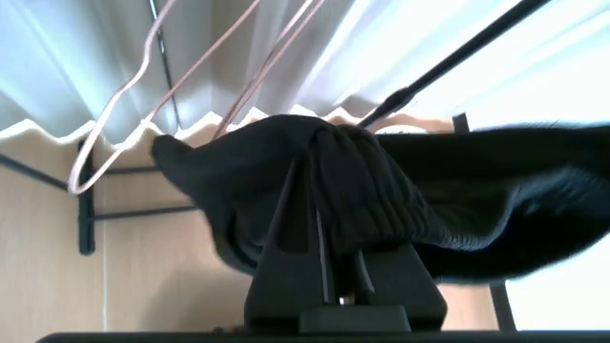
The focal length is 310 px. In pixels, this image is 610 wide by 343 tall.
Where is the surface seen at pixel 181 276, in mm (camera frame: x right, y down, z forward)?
(-437, 390, 1127)

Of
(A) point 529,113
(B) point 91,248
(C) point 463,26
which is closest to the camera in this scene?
(C) point 463,26

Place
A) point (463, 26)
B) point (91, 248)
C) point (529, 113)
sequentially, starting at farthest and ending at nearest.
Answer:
point (529, 113)
point (91, 248)
point (463, 26)

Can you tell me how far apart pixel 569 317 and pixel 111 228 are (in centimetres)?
177.5

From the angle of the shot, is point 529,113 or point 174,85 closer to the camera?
point 174,85

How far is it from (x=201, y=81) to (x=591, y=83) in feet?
4.440

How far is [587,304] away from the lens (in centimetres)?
117.4

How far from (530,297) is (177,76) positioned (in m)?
1.656

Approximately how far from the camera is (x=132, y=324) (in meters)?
1.036

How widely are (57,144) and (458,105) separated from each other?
170.8 cm

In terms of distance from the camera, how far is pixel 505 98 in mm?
1432

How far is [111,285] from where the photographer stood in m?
1.051

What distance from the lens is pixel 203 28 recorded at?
740mm

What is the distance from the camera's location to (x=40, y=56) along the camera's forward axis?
74.1 centimetres

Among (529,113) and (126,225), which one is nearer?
(126,225)

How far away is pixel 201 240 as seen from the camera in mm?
1184

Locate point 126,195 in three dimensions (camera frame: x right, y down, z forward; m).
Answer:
(-0.647, 0.099, 1.147)

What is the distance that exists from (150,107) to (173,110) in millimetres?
77

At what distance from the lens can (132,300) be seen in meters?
1.056

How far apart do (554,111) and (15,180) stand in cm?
200.0

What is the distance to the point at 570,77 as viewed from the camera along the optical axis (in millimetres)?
1182

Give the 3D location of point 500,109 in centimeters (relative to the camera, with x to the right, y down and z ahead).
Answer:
(92.0, -27.7, 145.7)

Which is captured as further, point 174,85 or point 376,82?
point 376,82
